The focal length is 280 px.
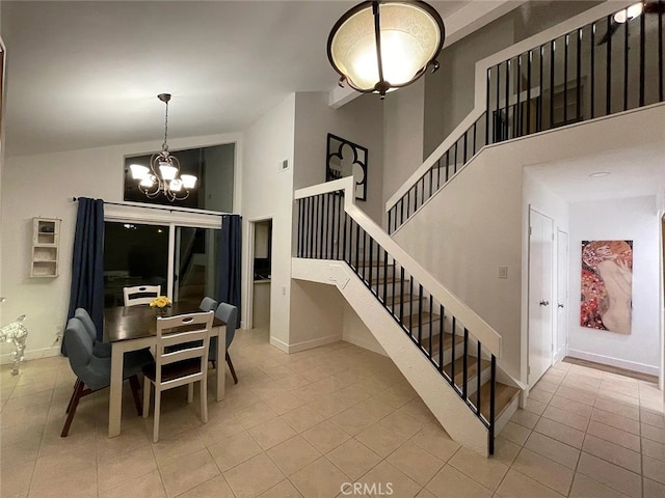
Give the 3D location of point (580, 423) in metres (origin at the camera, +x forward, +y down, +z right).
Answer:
(2.56, 1.59, 2.26)

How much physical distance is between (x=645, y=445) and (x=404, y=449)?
198cm

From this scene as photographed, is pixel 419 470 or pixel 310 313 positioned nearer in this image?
pixel 419 470

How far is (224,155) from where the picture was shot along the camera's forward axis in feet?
18.3

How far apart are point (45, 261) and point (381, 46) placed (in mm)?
4913

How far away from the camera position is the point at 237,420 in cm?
249

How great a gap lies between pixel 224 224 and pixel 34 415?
3.36m

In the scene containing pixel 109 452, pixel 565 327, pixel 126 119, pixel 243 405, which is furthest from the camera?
pixel 565 327

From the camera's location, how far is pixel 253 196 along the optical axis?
5.10 m

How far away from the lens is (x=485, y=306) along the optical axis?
304 cm

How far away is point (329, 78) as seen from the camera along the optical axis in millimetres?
3959

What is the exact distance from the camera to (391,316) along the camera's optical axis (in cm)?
271

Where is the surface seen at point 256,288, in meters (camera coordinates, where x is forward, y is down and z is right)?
(5.47, 0.78, -1.49)

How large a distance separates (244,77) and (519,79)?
2.96 meters

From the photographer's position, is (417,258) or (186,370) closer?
(186,370)

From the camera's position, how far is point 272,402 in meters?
2.81

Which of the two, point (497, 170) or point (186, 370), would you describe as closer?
point (186, 370)

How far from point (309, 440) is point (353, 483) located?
53 cm

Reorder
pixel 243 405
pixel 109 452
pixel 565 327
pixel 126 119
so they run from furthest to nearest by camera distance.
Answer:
pixel 565 327, pixel 126 119, pixel 243 405, pixel 109 452

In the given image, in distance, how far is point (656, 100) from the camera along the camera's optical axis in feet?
11.9

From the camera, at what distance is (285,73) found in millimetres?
3539

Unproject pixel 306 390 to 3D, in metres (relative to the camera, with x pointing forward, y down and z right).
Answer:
(3.06, 1.55, -0.29)

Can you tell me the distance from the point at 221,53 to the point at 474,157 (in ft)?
9.27
